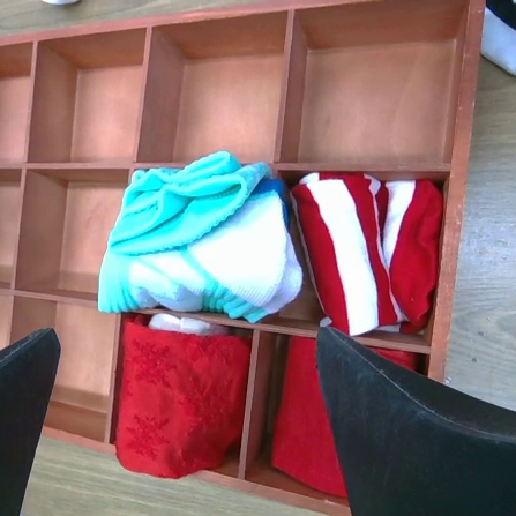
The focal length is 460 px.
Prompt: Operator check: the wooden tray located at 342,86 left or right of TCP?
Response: Going by the photo, right.

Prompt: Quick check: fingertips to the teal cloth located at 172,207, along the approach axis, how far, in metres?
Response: About 0.085 metres along the axis.

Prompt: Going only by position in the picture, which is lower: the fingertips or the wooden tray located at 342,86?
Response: In the picture, the fingertips appear lower than the wooden tray located at 342,86.

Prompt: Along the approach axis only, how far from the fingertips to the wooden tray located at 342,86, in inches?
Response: Roughly 7.0 inches.

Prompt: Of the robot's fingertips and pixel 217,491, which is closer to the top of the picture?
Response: The robot's fingertips are nearer the top of the picture than pixel 217,491.

